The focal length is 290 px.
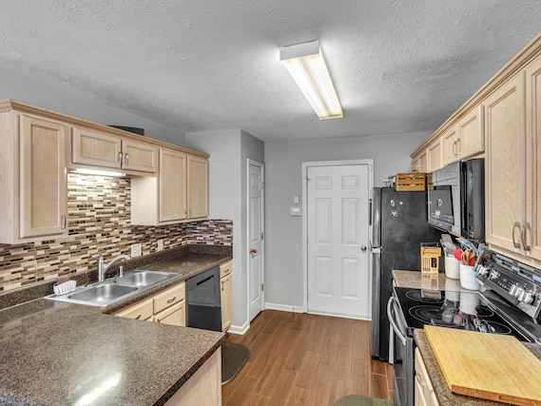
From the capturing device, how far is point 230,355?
2888mm

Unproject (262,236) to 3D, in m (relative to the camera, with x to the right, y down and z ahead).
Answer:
(-0.11, 0.46, 4.08)

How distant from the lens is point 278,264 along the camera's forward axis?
13.5 ft

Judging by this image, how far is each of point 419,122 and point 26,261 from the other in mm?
3633

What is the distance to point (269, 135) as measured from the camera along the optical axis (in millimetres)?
3721

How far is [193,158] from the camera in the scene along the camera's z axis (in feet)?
10.6

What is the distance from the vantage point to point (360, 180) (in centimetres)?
377

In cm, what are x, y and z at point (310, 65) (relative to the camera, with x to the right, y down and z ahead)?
(22, -76, 161)

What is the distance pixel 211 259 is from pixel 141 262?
2.38ft

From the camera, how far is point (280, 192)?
162 inches

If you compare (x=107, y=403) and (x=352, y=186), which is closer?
(x=107, y=403)

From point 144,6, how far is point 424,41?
135 centimetres

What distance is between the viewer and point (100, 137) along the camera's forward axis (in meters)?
2.13

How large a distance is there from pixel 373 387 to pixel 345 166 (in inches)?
97.1

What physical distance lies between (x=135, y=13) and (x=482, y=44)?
1.71 meters

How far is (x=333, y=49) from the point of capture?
159 centimetres

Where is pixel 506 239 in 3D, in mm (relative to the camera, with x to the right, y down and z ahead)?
(1049, 161, 1288)

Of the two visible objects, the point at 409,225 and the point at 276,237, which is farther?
the point at 276,237

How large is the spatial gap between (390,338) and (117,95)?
10.3 ft

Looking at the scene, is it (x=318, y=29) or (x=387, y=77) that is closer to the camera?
(x=318, y=29)

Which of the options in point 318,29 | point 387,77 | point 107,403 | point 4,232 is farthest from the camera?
point 387,77

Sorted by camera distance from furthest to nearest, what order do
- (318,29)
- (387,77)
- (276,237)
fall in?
1. (276,237)
2. (387,77)
3. (318,29)

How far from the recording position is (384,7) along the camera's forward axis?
1228mm
